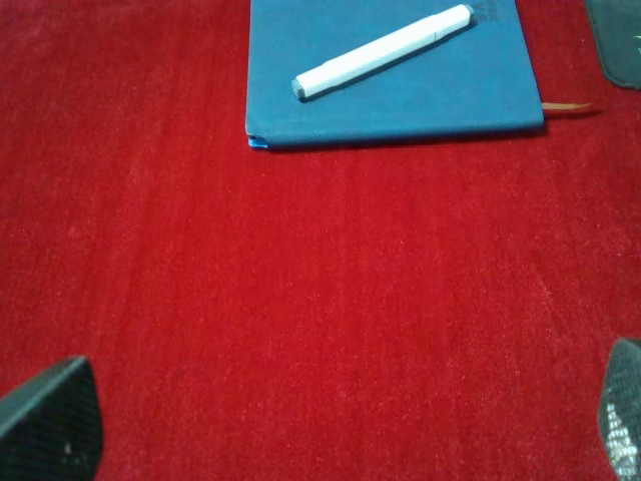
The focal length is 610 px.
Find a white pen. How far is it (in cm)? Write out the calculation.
Location: (428, 30)
Edges: (378, 39), (388, 62)
Span in pixels = √((388 − 378)² + (62 − 39)²) = 25 px
Real span ≈ 1.8 cm
Distance = focal length × real span ÷ span in pixels = 610 × 1.8 ÷ 25 = 43.9 cm
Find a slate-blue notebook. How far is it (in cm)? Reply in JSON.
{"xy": [471, 84], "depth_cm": 44.4}
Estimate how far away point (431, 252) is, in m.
0.392
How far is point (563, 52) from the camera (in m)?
0.472
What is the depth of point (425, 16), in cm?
48.2
